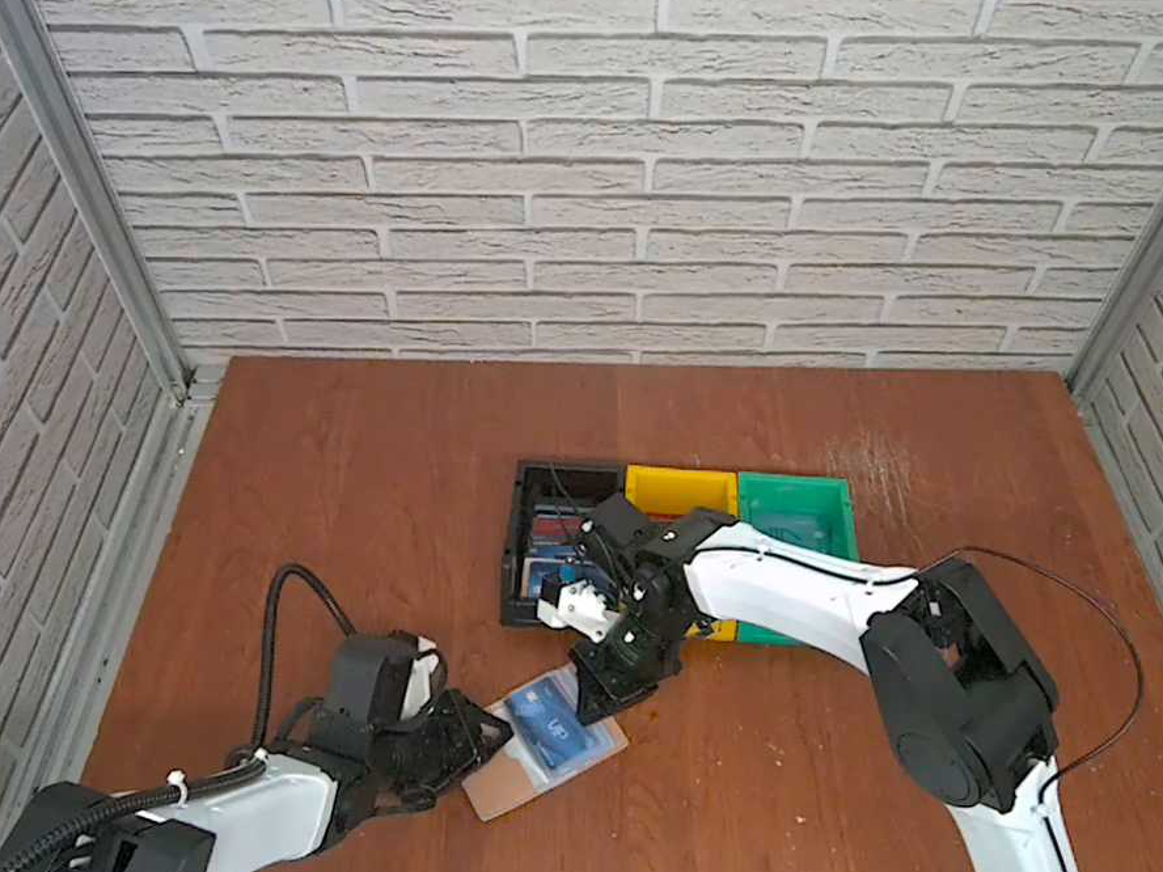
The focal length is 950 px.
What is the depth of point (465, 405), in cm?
122.3
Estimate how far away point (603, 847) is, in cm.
86.4
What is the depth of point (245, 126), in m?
1.014
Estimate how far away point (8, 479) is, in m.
0.910
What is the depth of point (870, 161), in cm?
105.9
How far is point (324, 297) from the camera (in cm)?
119.1
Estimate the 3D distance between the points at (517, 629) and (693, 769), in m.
0.228
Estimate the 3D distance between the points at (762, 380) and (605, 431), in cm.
22.9
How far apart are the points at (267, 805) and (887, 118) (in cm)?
89.5
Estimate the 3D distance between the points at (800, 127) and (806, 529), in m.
0.440
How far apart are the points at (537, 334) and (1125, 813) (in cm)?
83.9
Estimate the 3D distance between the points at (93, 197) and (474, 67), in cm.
44.6
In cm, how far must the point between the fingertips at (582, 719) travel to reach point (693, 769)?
11.7
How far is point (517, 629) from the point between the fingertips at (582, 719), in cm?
12.2
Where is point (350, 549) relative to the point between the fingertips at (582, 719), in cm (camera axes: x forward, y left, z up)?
14.6, 26.4, 15.5
